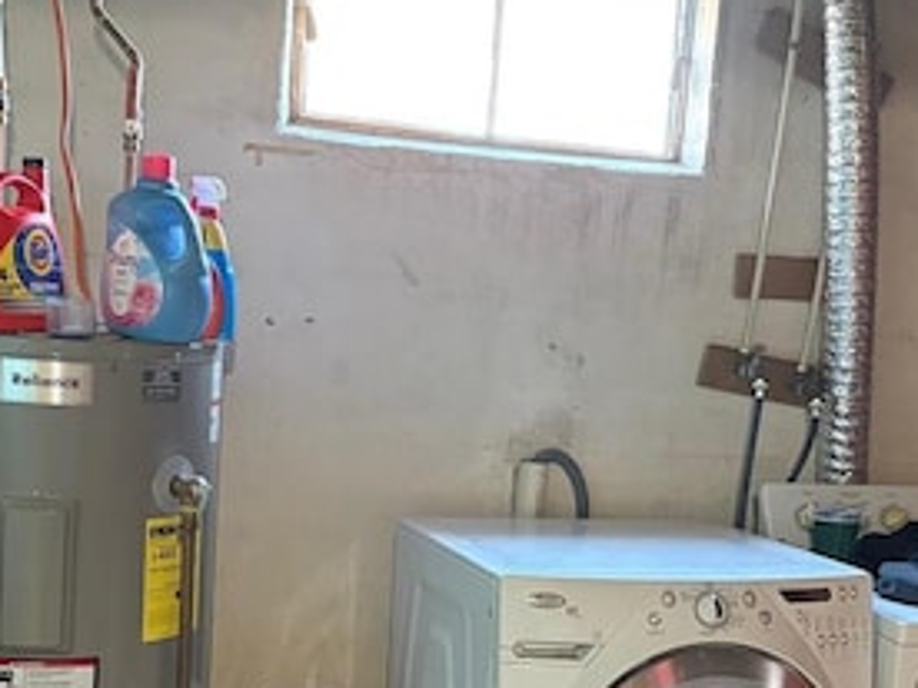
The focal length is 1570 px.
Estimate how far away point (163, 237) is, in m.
2.154
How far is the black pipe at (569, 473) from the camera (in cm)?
290.8
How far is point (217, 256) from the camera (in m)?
2.354
